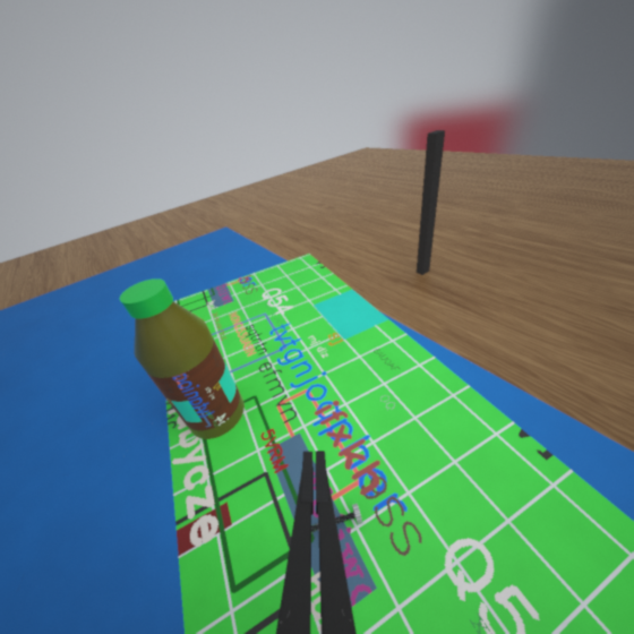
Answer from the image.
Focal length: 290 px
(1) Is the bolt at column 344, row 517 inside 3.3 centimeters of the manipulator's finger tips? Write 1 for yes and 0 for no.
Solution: 0
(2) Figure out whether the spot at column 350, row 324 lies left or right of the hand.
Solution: Right
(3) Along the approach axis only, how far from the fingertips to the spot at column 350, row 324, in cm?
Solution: 20.8 centimeters
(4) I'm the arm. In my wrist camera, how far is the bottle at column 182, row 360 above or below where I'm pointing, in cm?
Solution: Up: 4.2 centimeters
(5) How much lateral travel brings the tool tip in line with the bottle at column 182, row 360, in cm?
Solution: Left: 9.5 centimeters
